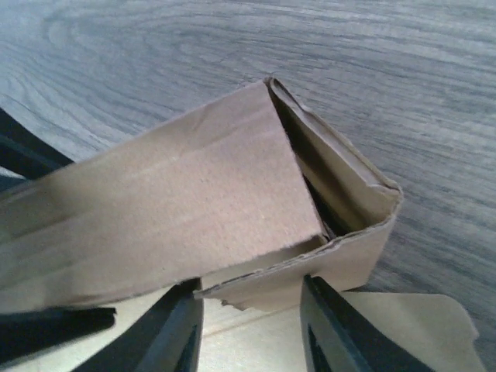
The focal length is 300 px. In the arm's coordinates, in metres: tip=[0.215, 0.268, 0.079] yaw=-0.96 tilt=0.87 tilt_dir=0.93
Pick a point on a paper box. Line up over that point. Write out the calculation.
Paper box: at (245, 195)
Going straight down, the gripper lands at: (251, 295)
Gap right in the picture ≈ 0.008 m
Gap up in the picture ≈ 0.022 m
Picture right, in the arm's axes = (cos(yaw), sin(yaw)) = (cos(-0.96), sin(-0.96)) = (0.574, -0.819)
Picture up, in the arm's axes = (-sin(yaw), cos(yaw)) = (0.819, 0.574)
Move = gap right × picture right + gap up × picture up = 0.008 × (0.574, -0.819) + 0.022 × (0.819, 0.574) = (0.023, 0.006) m
Target = tip + move = (0.215, 0.268) + (0.023, 0.006) = (0.238, 0.274) m
Distance to move = √(0.023² + 0.006²) = 0.024 m
Already lined up (within 0.02 m)? 0.024 ≥ 0.02, so no
